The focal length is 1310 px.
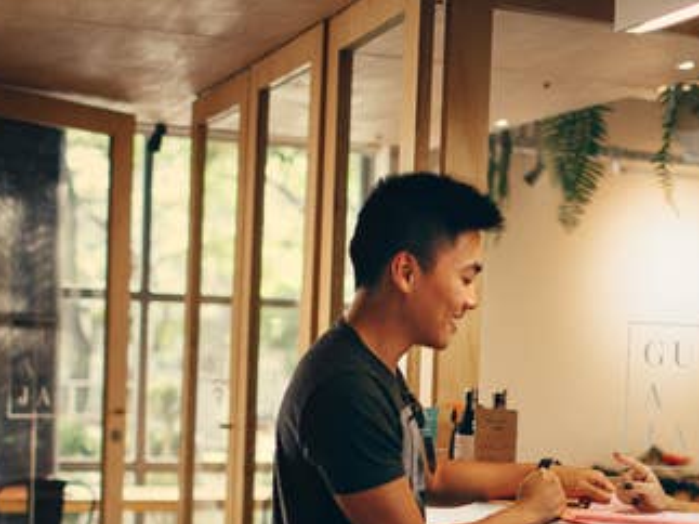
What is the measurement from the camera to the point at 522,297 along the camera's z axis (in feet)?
13.8

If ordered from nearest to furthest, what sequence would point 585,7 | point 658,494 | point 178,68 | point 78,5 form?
point 658,494 → point 585,7 → point 78,5 → point 178,68

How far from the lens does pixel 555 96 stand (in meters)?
4.16

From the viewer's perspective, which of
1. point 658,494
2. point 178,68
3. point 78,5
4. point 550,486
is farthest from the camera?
point 178,68

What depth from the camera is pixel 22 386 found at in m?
6.04

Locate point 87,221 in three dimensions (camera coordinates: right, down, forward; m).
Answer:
(-1.21, -0.18, 6.27)

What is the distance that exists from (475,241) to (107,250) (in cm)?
428

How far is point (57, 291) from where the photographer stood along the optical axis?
20.3 feet

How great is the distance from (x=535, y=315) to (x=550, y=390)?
14.6 inches

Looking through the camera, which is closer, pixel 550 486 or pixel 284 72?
pixel 550 486

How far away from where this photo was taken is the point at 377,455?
1957 millimetres

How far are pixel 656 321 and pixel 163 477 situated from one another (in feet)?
12.4

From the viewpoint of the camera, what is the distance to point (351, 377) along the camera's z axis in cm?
199

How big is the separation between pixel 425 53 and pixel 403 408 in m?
1.58

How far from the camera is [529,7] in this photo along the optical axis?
11.8 ft

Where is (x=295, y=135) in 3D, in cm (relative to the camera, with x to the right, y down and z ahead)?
(-19, -45, 477)

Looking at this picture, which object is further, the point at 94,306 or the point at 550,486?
the point at 94,306

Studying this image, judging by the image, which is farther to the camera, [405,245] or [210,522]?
[210,522]

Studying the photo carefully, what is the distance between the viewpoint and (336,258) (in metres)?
4.22

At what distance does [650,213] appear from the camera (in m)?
4.71

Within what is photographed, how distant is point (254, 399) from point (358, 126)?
149cm

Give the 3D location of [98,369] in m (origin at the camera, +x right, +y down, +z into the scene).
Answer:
(-1.17, 0.50, 6.27)

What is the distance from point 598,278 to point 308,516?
2.98m
